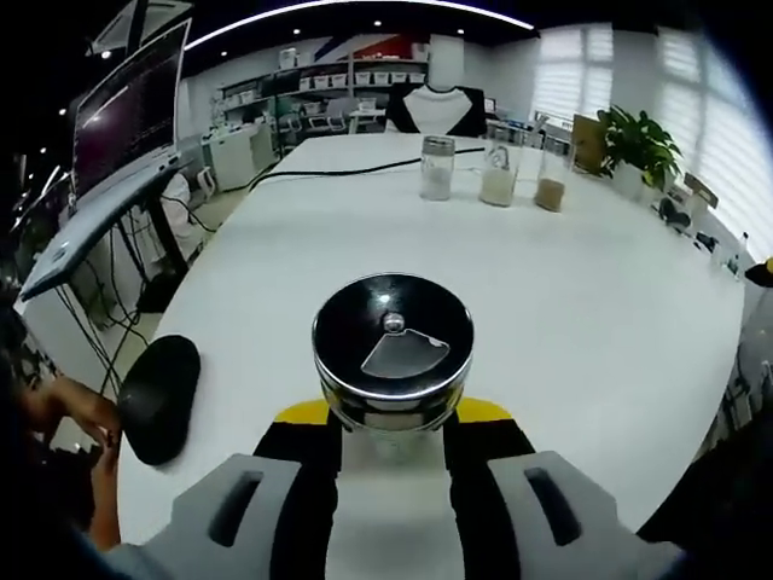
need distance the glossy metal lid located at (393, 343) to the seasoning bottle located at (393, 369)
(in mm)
8 millimeters.
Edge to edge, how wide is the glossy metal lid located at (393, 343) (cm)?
4.7 centimeters.
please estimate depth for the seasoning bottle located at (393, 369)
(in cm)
6.4 centimeters.
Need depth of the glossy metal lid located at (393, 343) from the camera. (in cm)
7.0 centimeters.
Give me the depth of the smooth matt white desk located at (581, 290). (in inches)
8.1 inches.
